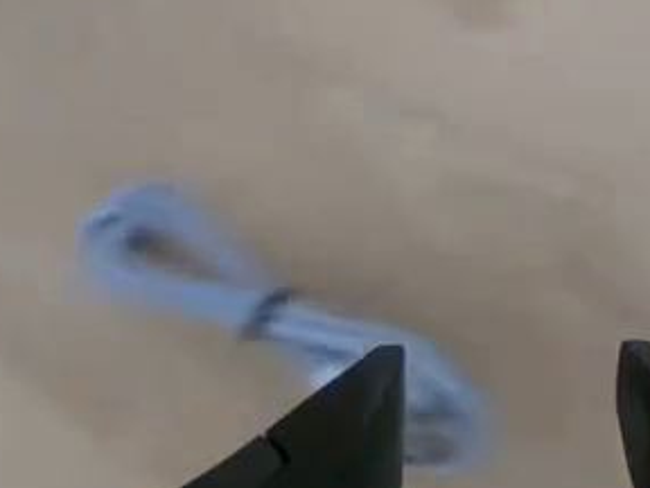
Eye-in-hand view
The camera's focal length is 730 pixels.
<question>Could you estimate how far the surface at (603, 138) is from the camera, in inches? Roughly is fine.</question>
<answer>The surface at (603, 138) sits about 7 in away.</answer>
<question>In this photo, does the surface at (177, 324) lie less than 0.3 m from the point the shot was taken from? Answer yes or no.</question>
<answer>Yes</answer>
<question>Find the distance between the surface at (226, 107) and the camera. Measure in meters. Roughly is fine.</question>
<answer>Roughly 0.19 m.</answer>
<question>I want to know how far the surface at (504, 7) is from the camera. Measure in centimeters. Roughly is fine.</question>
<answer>That's 17 cm.</answer>
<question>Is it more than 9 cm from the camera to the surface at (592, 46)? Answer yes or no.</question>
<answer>Yes</answer>
